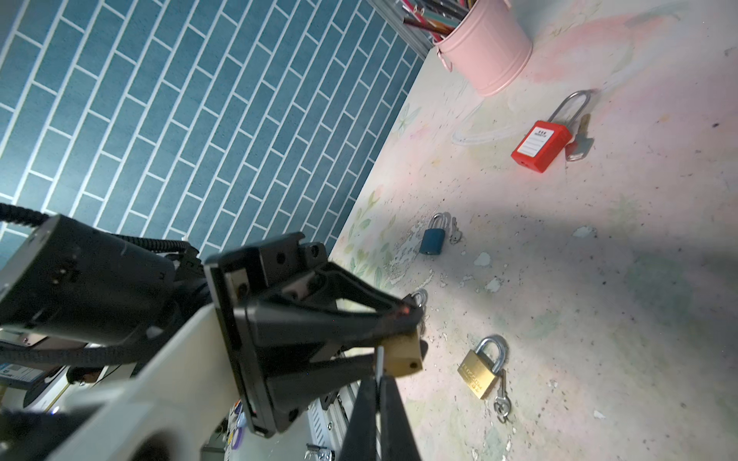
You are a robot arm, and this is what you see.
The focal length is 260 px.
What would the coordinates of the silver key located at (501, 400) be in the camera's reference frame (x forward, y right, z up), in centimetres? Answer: 23.6, 11.4, -13.6
